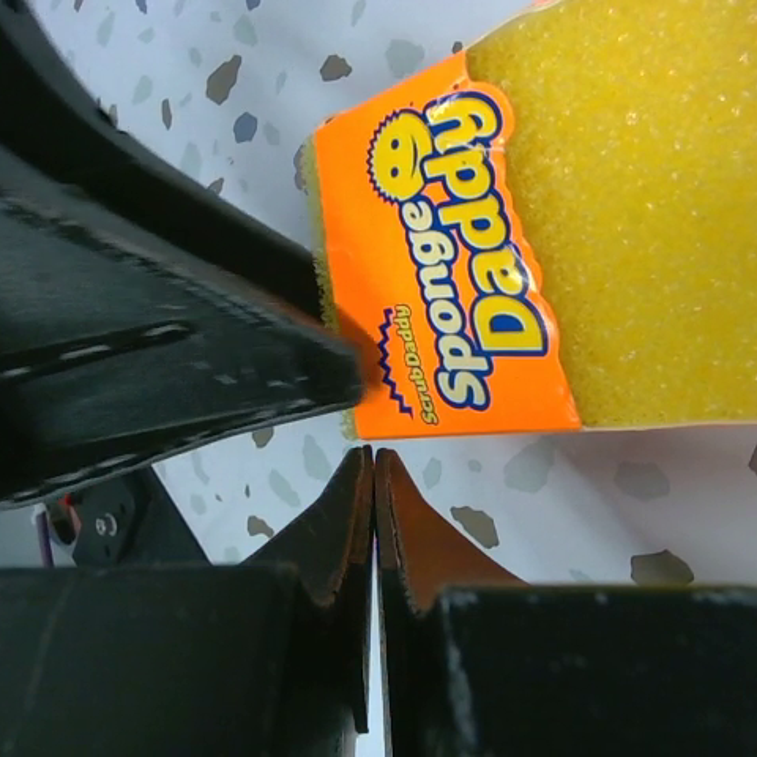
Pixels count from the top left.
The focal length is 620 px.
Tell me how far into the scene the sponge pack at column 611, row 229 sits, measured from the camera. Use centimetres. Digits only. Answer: 9.6
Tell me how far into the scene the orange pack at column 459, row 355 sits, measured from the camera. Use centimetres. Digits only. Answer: 11.5
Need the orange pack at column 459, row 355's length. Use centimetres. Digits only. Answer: 6.7
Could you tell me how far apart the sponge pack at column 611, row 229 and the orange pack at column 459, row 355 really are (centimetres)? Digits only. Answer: 3.4
